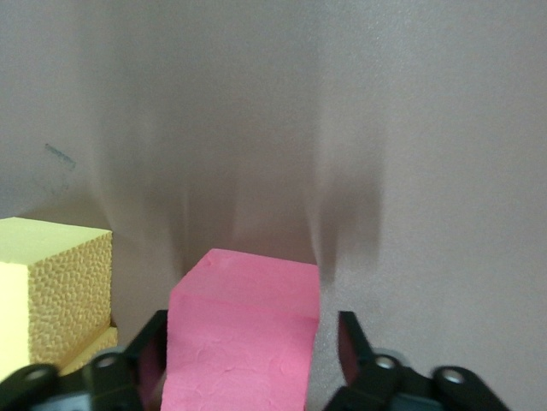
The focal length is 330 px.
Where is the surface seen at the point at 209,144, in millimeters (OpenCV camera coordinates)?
(-35, -34, 175)

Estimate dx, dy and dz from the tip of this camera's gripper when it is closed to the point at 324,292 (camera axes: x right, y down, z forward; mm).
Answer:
(37, -16, 19)

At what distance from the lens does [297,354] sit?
0.413ft

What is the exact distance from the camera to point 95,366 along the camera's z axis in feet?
0.352

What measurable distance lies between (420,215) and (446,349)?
0.078 metres

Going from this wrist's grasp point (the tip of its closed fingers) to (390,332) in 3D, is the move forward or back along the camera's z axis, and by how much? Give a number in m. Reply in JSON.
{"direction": "forward", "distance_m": 0.020}

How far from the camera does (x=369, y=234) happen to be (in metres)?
0.176

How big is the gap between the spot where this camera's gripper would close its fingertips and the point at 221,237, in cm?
5.4

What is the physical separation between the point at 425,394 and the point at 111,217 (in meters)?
0.172

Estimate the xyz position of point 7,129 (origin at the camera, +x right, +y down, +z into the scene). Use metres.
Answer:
(-0.151, -0.044, 0.184)

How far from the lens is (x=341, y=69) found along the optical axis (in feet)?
0.536

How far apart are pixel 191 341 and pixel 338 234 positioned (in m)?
0.091

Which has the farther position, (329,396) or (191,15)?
(329,396)

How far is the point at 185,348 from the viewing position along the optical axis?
13.0 cm

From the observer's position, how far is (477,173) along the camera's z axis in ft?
0.544

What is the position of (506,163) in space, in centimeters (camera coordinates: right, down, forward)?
(11.5, -2.3, 16.4)

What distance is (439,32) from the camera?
0.514ft

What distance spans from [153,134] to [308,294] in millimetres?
117

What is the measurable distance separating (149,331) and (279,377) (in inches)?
2.17

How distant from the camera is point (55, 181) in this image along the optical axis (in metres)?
0.187

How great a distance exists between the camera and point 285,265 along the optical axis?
17.0 cm

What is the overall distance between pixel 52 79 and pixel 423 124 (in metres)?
0.196

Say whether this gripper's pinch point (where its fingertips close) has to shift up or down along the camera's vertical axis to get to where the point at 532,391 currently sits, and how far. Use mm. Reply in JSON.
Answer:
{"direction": "down", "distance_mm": 39}

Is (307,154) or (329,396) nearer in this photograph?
(307,154)

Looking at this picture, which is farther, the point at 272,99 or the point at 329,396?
the point at 329,396
